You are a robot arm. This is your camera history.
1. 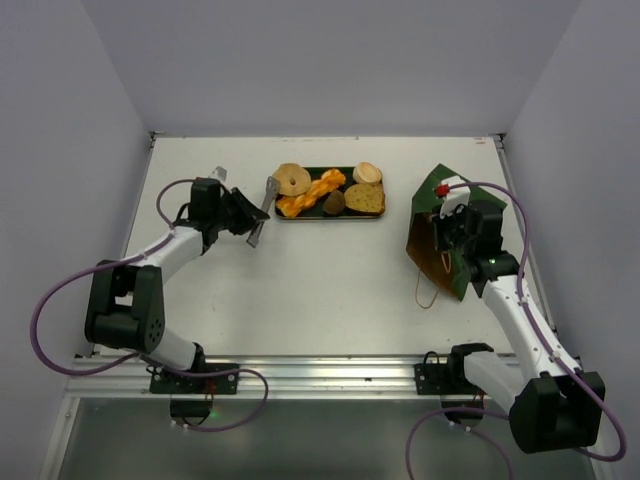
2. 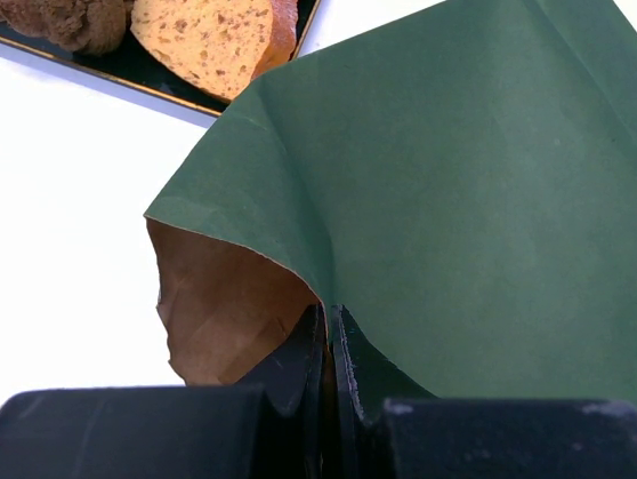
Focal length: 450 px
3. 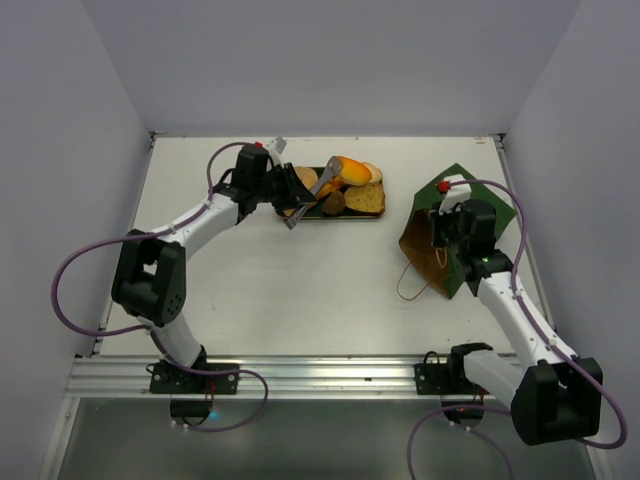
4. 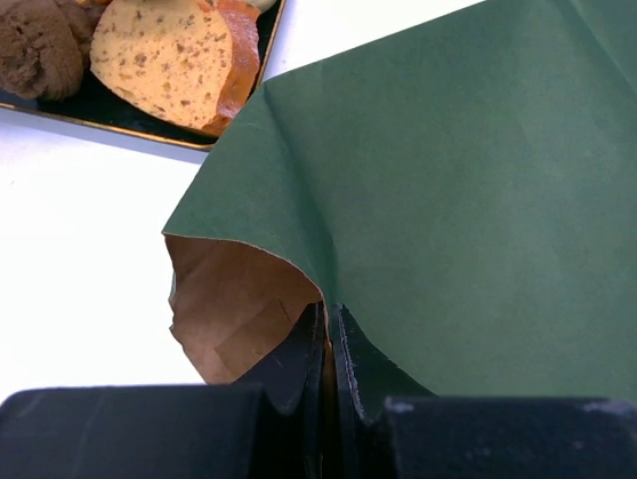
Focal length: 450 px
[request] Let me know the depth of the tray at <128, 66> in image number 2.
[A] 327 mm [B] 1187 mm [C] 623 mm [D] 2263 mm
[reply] A
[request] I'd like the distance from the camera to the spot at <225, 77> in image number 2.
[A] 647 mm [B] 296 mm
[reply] B
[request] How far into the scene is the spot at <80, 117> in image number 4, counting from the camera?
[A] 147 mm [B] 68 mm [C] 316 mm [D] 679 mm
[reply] C
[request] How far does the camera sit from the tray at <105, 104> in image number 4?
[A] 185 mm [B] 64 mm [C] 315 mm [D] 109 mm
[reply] C
